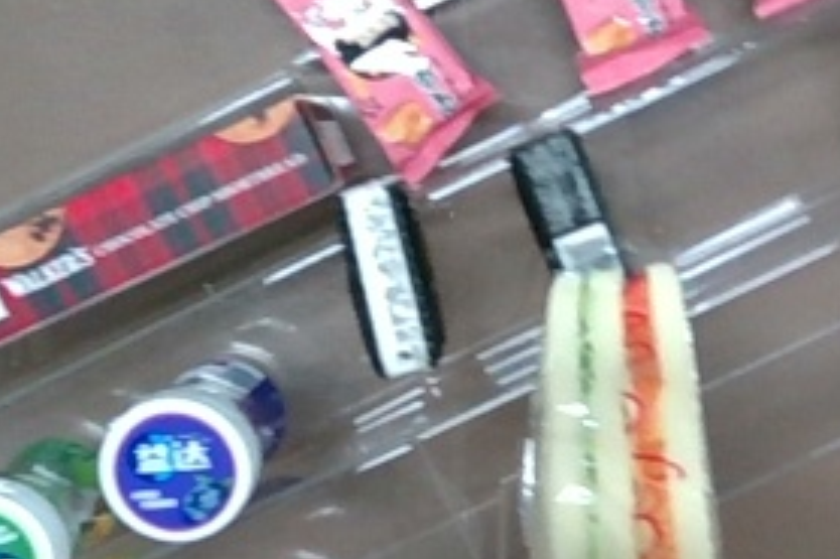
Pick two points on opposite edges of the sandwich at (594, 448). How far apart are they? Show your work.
Real size ≈ 5.9 cm
Endpoints: (529, 456), (706, 437)
Size in the image = sqrt((706 - 529)^2 + (456 - 437)^2) = 178 px
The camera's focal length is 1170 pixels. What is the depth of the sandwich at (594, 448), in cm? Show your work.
Distance from the camera = focal length * real size / size in the image = 1170 * 5.9 / 178 = 38.8 cm
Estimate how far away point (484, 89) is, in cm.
51.7
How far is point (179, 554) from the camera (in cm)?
59.2
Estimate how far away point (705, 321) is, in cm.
59.2
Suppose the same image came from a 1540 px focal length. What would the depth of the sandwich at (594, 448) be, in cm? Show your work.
Distance from the camera = focal length * real size / size in the image = 1540 * 5.9 / 178 = 51.0 cm
